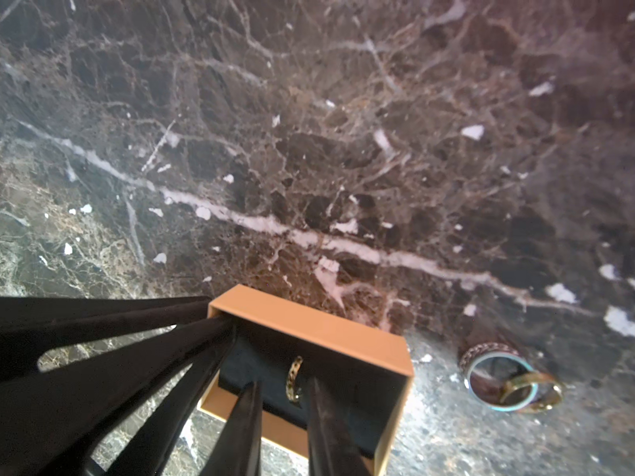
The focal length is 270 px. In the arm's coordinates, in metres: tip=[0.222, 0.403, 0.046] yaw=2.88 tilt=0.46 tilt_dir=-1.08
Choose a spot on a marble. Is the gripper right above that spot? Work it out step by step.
Marble: pixel (405, 164)
Spot straight below the gripper: (290, 379)
Error right in the image ≈ 0.039 m
Error up in the image ≈ 0.077 m
Image right, in the arm's axes = (cos(yaw), sin(yaw)) = (cos(2.88), sin(2.88)) = (-0.966, 0.259)
Image up, in the arm's axes = (-sin(yaw), cos(yaw)) = (-0.259, -0.966)
Move = error right × image right + error up × image up = 0.039 × (-0.966, 0.259) + 0.077 × (-0.259, -0.966) = (-0.058, -0.064) m
New position = tip + move = (0.222, 0.403) + (-0.058, -0.064) = (0.164, 0.339) m
Length of the move = √((-0.058)² + (-0.064)²) = 0.086 m
Lined up (within 0.02 m)? 0.086 ≥ 0.02, so no
